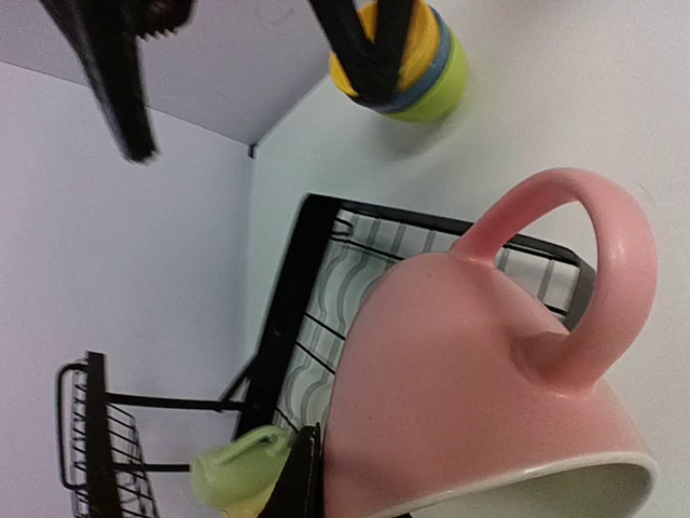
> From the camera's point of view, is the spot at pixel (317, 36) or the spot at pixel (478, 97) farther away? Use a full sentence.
Of the spot at pixel (478, 97) and the spot at pixel (317, 36), the more remote from the camera is the spot at pixel (317, 36).
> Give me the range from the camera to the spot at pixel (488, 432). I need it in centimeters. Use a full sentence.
From the lens, the spot at pixel (488, 432) is about 4.9 centimeters away.
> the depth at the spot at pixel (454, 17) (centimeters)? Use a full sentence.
The image puts the spot at pixel (454, 17) at a depth of 35.1 centimeters.
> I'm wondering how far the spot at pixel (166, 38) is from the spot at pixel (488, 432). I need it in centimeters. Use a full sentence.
Measured in 3D, the distance from the spot at pixel (488, 432) to the spot at pixel (166, 38) is 65.8 centimeters.
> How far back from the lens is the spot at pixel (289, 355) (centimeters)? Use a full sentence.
The spot at pixel (289, 355) lies at roughly 40.9 centimeters from the camera.
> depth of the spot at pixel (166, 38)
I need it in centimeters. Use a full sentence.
The spot at pixel (166, 38) is at a depth of 49.2 centimeters.
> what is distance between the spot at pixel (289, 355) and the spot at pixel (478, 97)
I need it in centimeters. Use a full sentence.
The vector from the spot at pixel (289, 355) to the spot at pixel (478, 97) has a length of 33.9 centimeters.
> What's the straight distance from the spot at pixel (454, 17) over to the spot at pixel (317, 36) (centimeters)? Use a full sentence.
Taking depth into account, the spot at pixel (454, 17) and the spot at pixel (317, 36) are 25.0 centimeters apart.
